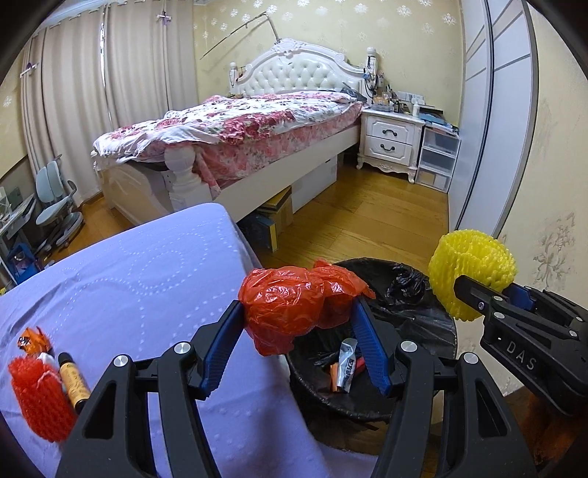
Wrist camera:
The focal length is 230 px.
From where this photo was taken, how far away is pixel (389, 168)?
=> 5.7 feet
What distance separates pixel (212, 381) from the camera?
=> 0.2 feet
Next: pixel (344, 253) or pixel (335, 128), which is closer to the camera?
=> pixel (344, 253)
